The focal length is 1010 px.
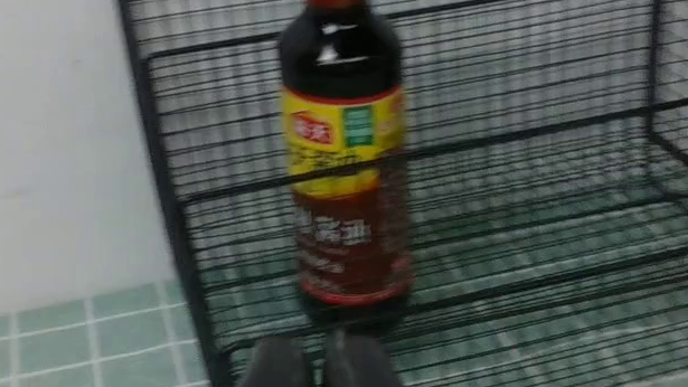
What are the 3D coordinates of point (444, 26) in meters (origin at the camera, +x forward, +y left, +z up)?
(0.640, -0.064, 0.106)

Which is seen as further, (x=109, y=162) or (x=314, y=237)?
(x=109, y=162)

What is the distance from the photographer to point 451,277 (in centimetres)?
63.8

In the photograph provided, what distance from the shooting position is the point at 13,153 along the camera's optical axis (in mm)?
589

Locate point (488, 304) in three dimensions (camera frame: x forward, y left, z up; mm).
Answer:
(606, -85, -66)

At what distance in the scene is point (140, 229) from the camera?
638mm

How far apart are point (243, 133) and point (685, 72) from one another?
31.3 cm

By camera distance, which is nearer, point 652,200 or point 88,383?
point 88,383

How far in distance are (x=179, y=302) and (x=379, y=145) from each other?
213 millimetres

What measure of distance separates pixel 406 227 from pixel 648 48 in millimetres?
270

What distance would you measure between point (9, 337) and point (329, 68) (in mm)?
285

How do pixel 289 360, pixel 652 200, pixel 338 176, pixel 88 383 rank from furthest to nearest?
pixel 652 200 → pixel 88 383 → pixel 338 176 → pixel 289 360

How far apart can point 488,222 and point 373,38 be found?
0.259 meters

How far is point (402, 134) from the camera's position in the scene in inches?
19.36

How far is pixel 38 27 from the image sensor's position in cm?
56.0

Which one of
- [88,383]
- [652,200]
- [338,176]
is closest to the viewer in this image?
[338,176]

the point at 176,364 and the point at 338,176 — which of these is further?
the point at 176,364

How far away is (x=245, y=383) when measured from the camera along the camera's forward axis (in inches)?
4.01

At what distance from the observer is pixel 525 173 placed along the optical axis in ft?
2.335

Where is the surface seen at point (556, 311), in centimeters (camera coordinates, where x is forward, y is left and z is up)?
(60.5, -12.5, -6.9)

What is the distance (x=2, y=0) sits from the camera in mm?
546

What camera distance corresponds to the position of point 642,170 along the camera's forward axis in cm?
73.5

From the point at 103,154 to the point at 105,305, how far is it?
98 mm
